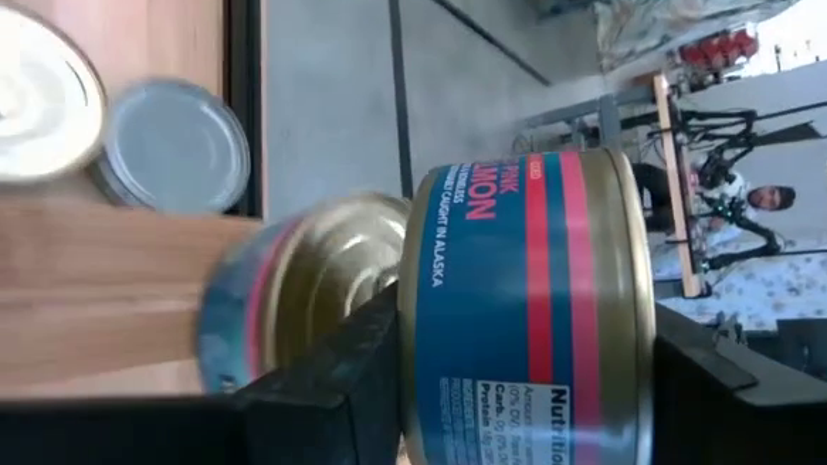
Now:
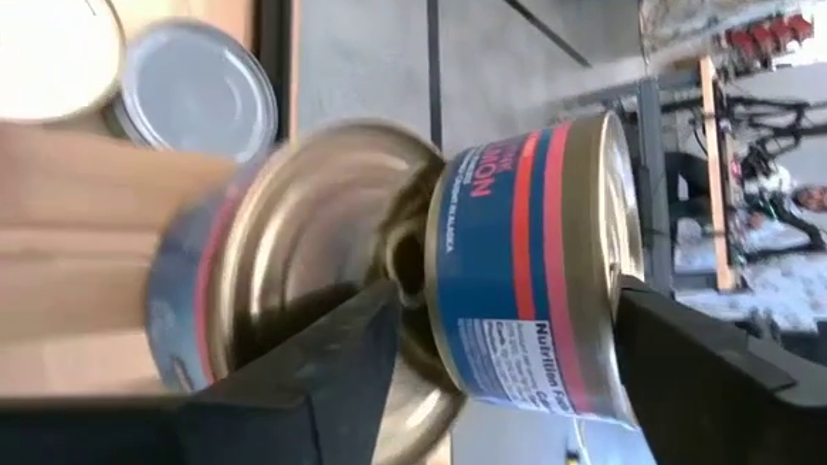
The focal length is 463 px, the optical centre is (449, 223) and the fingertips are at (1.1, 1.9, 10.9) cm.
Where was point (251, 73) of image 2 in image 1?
[226, 122]
